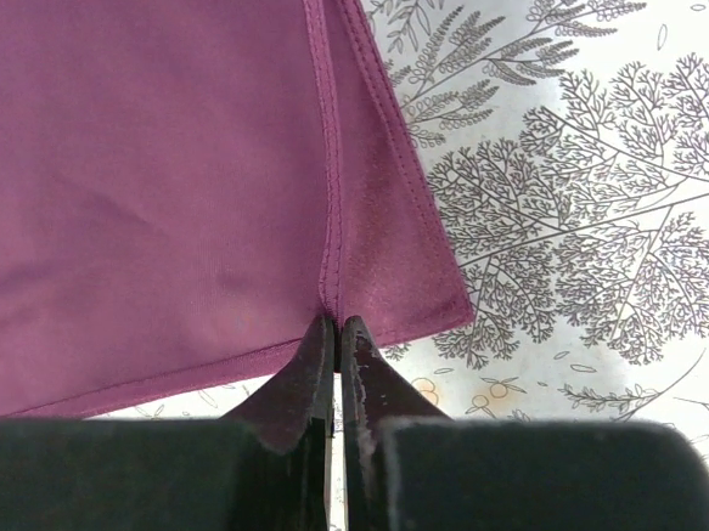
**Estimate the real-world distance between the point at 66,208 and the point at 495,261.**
The Euclidean distance from the point at 66,208 to the point at 495,261 measures 186 mm.

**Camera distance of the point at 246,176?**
The camera sees the point at 246,176 at a depth of 208 mm.

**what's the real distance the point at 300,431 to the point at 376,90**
The estimated distance from the point at 376,90 to the point at 300,431 is 143 mm.

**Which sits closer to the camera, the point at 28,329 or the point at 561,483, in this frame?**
Out of the point at 28,329 and the point at 561,483, closest to the camera is the point at 561,483.

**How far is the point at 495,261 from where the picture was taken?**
The distance between the camera and the point at 495,261 comes out to 197 mm.

